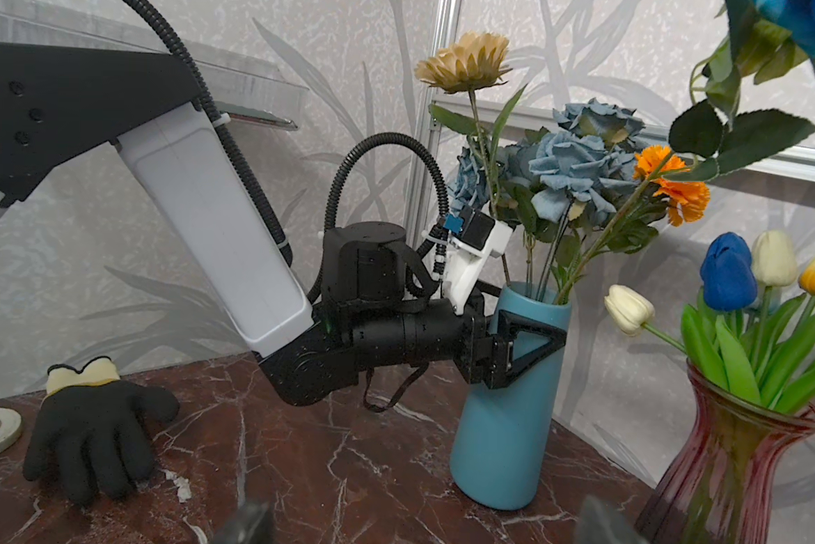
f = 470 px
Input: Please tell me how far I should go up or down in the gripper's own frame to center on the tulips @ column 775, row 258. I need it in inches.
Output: down 3.4in
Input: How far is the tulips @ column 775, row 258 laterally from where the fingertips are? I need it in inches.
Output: right 11.1in
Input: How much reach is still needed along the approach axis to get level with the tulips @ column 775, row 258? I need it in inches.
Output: 10.8in
